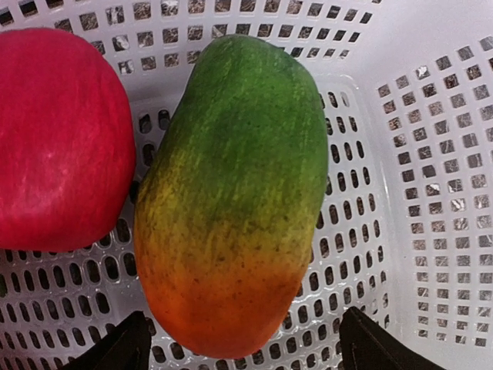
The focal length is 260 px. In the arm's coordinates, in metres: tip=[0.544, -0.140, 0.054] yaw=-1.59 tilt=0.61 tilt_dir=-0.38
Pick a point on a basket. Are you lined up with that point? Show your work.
Basket: at (401, 69)
Going straight down, the gripper lands at: (246, 326)
Error right in the picture ≈ 0.087 m
Error up in the picture ≈ 0.119 m
Picture right, in the arm's axes = (cos(yaw), sin(yaw)) = (cos(-1.59), sin(-1.59)) = (-0.019, -1.000)
Picture up, in the arm's axes = (-sin(yaw), cos(yaw)) = (1.000, -0.019)
Move = error right × picture right + error up × picture up = 0.087 × (-0.019, -1.000) + 0.119 × (1.000, -0.019) = (0.117, -0.089) m
New position = tip + move = (0.544, -0.140) + (0.117, -0.089) = (0.661, -0.229) m
Length of the move = √(0.117² + (-0.089)²) = 0.147 m
Lined up (within 0.02 m)? 0.147 ≥ 0.02, so no
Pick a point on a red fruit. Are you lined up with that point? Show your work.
Red fruit: at (67, 146)
Going straight down, the gripper lands at: (246, 326)
Error right in the picture ≈ -0.051 m
Error up in the picture ≈ 0.056 m
Picture right, in the arm's axes = (cos(yaw), sin(yaw)) = (cos(-1.59), sin(-1.59)) = (-0.019, -1.000)
Picture up, in the arm's axes = (-sin(yaw), cos(yaw)) = (1.000, -0.019)
Move = error right × picture right + error up × picture up = -0.051 × (-0.019, -1.000) + 0.056 × (1.000, -0.019) = (0.057, 0.050) m
New position = tip + move = (0.544, -0.140) + (0.057, 0.050) = (0.601, -0.090) m
Length of the move = √(0.057² + 0.050²) = 0.076 m
Lined up (within 0.02 m)? 0.076 ≥ 0.02, so no
